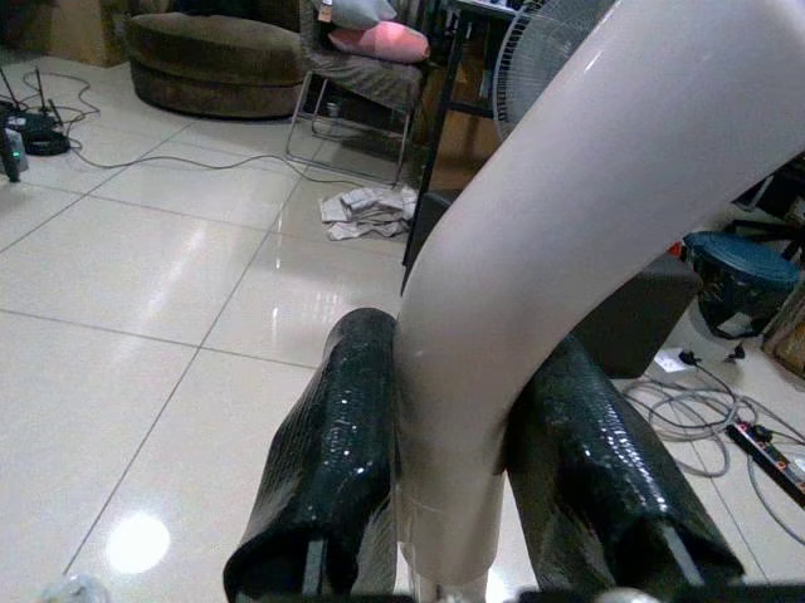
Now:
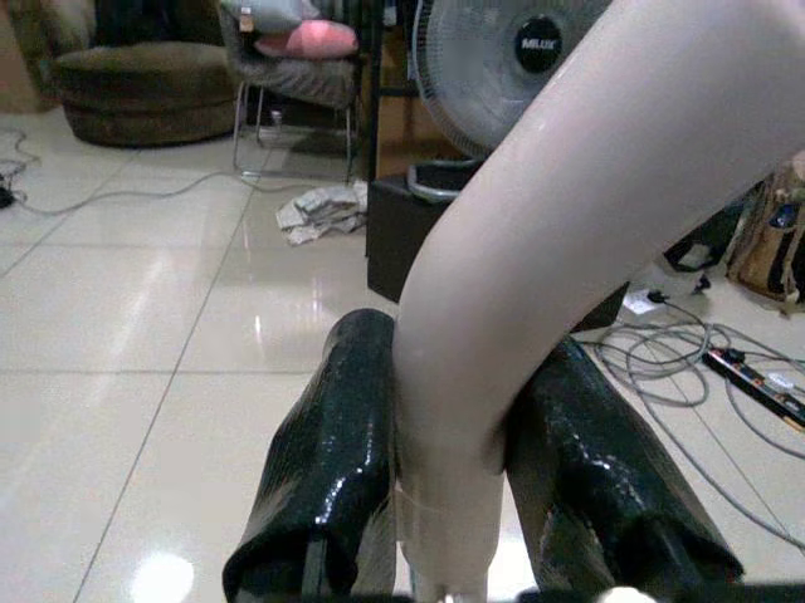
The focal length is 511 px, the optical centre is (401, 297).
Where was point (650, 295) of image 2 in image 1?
[682, 355]
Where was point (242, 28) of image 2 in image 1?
[320, 17]
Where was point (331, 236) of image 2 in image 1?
[371, 238]
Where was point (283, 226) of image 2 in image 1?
[325, 219]
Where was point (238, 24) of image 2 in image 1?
[317, 13]
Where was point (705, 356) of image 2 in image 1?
[730, 427]
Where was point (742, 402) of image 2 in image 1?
[763, 484]
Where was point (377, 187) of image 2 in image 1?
[429, 199]
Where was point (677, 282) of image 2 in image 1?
[711, 345]
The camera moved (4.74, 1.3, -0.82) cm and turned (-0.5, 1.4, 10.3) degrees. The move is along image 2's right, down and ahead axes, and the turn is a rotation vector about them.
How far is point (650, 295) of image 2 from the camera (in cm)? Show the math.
Match in image 1: (682, 355)
Lens distortion: small
Without the rotation = (682, 355) rotated by (0.5, -1.4, -10.3) degrees = (671, 300)
Parallax in x = 671 - 650 = 21 px
Pixels from centre = 671 - 401 = 270 px
Depth = (focal length × move right - pixels from centre × move ahead) / parallax = (511 × 4.74 - 270 × (-0.82)) / 21 = (2422.14 - (-221.4)) / 21 = 2643.54 / 21 = 125.9 cm
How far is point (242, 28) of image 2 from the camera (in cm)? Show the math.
Match in image 1: (320, 17)
Lens distortion: small
Without the rotation = (320, 17) rotated by (0.5, -1.4, -10.3) degrees = (257, 30)
Parallax in x = 257 - 242 = 15 px
Pixels from centre = 257 - 401 = -144 px
Depth = (focal length × move right - pixels from centre × move ahead) / parallax = (511 × 4.74 - (-144) × (-0.82)) / 15 = (2422.14 - 118.08) / 15 = 2304.06 / 15 = 153.6 cm
